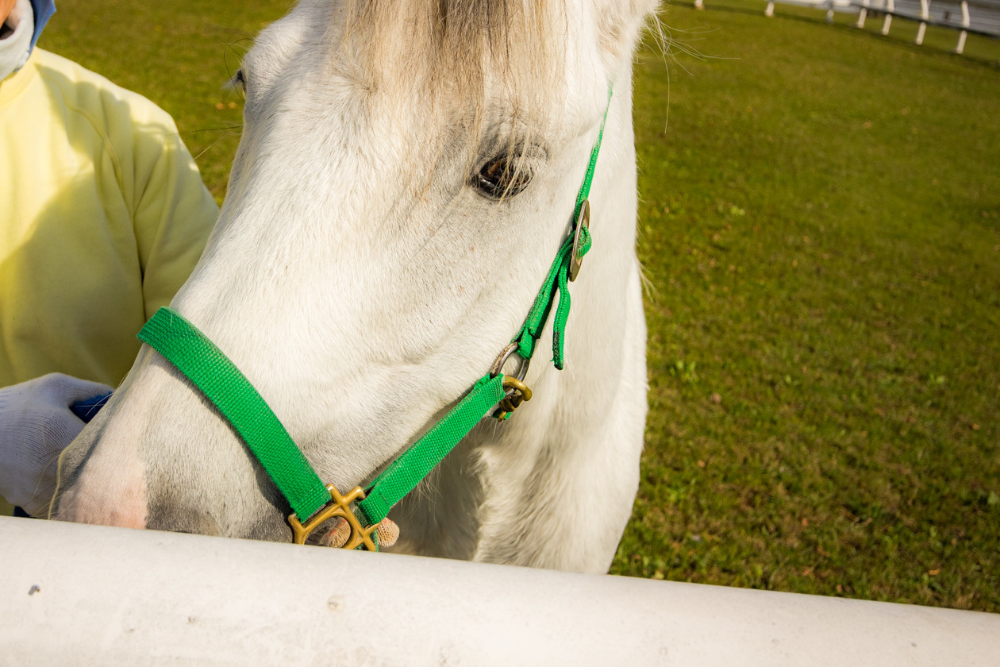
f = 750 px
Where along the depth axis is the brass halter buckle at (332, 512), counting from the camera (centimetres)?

Maybe 50.1 cm.

